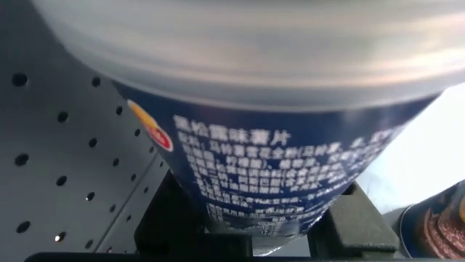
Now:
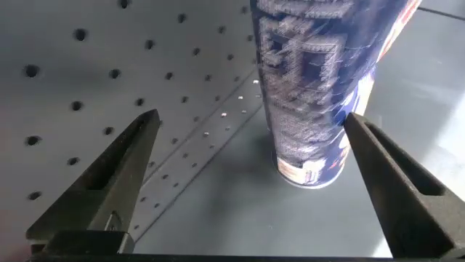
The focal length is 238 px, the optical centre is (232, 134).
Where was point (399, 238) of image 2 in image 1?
on the gripper
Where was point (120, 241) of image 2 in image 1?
on the gripper
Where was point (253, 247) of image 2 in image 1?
out of view
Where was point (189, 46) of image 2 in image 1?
[78, 142]
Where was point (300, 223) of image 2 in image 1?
out of view
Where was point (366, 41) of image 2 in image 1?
moved
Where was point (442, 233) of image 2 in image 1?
on the gripper
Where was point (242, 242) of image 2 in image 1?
out of view
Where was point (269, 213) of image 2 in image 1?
out of view
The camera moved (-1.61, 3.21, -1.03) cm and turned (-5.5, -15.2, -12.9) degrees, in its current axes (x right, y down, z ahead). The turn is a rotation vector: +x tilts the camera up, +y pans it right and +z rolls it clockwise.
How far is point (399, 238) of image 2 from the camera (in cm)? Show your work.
Same point in image 1: it moves with the camera, so can't triangulate
Depth by eye ≈ 8.3 cm
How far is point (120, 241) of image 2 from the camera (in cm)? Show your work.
Same point in image 1: it moves with the camera, so can't triangulate
Depth by eye ≈ 6.1 cm
